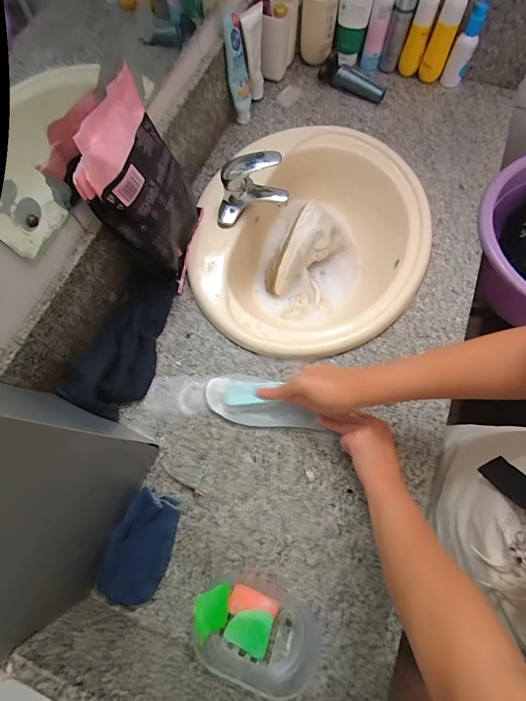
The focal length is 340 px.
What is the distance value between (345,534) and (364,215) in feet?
2.10

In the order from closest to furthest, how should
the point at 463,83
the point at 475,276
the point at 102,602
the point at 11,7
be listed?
the point at 102,602 → the point at 475,276 → the point at 463,83 → the point at 11,7

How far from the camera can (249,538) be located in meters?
0.49

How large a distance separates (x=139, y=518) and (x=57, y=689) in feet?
0.63

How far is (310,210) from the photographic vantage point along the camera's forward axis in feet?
2.42

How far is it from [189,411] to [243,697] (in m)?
0.36

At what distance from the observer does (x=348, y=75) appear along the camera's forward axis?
0.77 meters

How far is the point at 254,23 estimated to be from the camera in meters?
0.67

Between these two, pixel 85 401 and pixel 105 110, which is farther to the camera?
pixel 85 401

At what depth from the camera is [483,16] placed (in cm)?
69.7

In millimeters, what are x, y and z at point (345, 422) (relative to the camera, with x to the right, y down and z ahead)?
(124, 108, 505)

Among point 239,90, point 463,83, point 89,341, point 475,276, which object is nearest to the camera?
point 89,341

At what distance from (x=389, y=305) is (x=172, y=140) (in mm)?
487

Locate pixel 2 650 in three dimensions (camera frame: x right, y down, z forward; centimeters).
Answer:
(-25.5, 29.4, 33.0)

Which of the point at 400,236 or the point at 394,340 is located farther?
the point at 400,236

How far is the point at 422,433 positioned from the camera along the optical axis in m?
0.53

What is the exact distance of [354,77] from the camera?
2.520ft

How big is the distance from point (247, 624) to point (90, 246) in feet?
1.82

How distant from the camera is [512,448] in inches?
16.62

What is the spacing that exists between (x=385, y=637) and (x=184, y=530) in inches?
12.06

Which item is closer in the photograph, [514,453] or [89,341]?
[514,453]

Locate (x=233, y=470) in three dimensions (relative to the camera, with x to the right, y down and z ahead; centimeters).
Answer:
(-4.6, 18.6, 52.3)

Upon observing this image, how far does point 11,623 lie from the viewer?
1.143 ft
